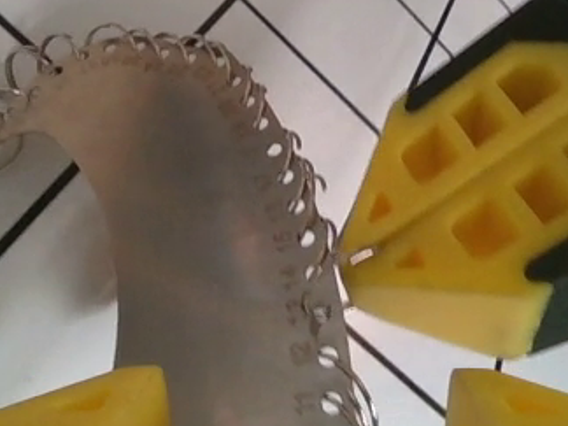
camera-nearest of the spot at pixel (20, 53) and the spot at pixel (458, 83) ... The spot at pixel (458, 83)
camera-to-spot at pixel (532, 9) distance ... 13.9 cm
the spot at pixel (398, 118) depth estimate ... 14.3 cm
distance from camera to the spot at pixel (305, 51) ... 32.4 cm
the spot at pixel (305, 51) to the spot at pixel (20, 53) straight line ... 13.7 cm
estimated depth of the spot at pixel (37, 281) ... 21.2 cm
the spot at pixel (153, 418) z distance from camera ... 9.1 cm
